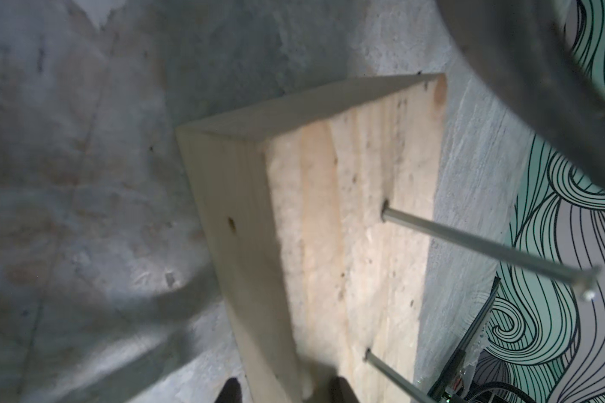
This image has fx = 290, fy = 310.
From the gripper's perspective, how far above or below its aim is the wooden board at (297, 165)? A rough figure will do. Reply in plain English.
I'd say 7 cm up.
